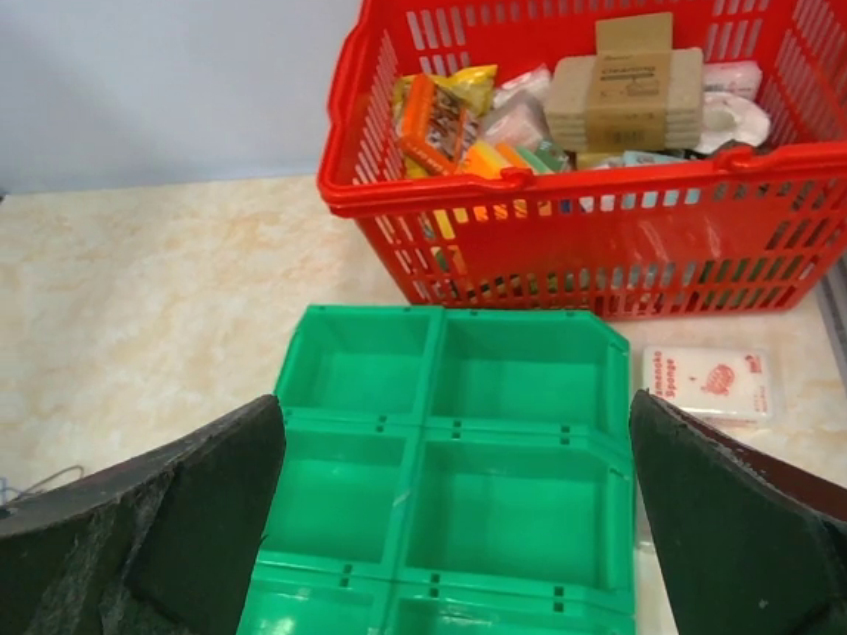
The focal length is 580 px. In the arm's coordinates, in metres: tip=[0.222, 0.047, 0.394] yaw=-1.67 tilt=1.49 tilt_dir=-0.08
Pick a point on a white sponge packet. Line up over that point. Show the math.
White sponge packet: at (710, 383)
Going straight down, the gripper lands at: (526, 610)
Error right in the picture ≈ 0.176 m
Error up in the picture ≈ 0.191 m
Picture right, in the arm's axes = (cos(yaw), sin(yaw)) = (cos(-1.67), sin(-1.67)) = (-0.099, -0.995)
Picture up, in the arm's axes = (-sin(yaw), cos(yaw)) = (0.995, -0.099)
Move = error right × picture right + error up × picture up = 0.176 × (-0.099, -0.995) + 0.191 × (0.995, -0.099) = (0.173, -0.194) m
New position = tip + move = (0.222, 0.047) + (0.173, -0.194) = (0.395, -0.147) m
Length of the move = √(0.173² + (-0.194)²) = 0.260 m
Lined up to begin with (within 0.02 m)? 0.260 ≥ 0.02, so no
